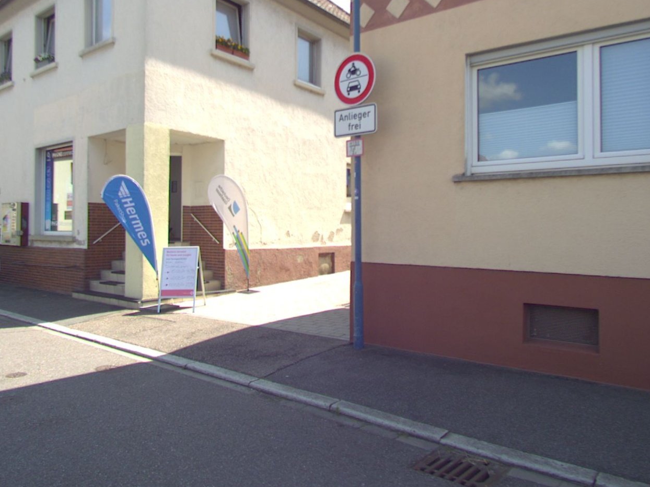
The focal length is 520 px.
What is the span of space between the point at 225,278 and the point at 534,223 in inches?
275

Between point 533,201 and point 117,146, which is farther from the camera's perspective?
point 117,146

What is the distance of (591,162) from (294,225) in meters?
8.40

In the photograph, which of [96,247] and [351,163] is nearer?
[96,247]

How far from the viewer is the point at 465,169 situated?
18.5 ft

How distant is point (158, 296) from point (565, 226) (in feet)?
22.9

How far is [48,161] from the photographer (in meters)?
11.8

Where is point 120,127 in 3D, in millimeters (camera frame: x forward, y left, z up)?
(9590, 3913, 2161)

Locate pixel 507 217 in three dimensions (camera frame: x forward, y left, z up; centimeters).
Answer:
(543, -183, 26)

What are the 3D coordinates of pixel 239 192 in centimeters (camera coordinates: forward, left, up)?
(1068, 178, 103)

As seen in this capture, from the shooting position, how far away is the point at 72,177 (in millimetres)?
11760

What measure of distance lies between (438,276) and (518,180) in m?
1.29

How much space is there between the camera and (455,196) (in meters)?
5.71

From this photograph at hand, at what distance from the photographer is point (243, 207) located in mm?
10792

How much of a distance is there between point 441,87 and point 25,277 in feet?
35.4

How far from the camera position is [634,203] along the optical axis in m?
4.82

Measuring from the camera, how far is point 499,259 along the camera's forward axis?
5478 mm

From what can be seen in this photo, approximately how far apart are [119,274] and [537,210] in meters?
7.95

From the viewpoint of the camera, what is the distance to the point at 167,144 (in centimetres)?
953

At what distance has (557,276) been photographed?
519cm

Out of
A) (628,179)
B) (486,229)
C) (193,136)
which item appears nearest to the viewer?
(628,179)

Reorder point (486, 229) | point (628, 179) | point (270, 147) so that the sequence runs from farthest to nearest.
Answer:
1. point (270, 147)
2. point (486, 229)
3. point (628, 179)

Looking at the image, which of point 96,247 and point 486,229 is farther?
point 96,247
